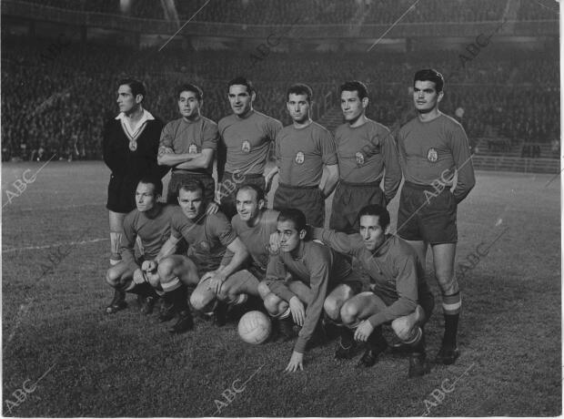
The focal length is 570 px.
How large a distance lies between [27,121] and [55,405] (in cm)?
1420

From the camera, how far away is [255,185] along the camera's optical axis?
373 cm

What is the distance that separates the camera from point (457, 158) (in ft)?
10.8

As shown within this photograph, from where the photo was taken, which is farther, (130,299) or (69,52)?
(69,52)

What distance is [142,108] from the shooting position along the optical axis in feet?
13.9

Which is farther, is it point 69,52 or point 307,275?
point 69,52

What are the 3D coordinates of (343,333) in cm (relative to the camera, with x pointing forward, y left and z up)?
(344, -37, -75)

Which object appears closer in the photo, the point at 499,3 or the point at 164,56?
the point at 499,3

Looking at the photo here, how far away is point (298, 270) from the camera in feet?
11.5

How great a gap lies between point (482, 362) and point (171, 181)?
2506 millimetres

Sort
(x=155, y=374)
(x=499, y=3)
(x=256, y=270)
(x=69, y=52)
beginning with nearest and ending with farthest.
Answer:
(x=155, y=374)
(x=256, y=270)
(x=499, y=3)
(x=69, y=52)

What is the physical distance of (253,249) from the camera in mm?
3830

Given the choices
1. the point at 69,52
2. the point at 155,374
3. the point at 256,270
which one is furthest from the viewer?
the point at 69,52

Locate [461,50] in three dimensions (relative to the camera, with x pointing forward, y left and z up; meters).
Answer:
(17.36, -5.49, 4.85)

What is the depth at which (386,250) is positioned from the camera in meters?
3.19

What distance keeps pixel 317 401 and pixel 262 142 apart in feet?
6.35

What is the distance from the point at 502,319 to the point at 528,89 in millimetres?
11233

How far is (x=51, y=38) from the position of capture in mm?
19172

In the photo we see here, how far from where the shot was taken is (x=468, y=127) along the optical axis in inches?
614

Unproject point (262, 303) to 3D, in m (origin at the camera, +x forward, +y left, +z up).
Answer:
(3.91, 0.13, -0.65)

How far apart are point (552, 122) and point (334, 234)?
1108 cm

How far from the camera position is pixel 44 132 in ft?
54.4

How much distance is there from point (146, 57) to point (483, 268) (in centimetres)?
1453
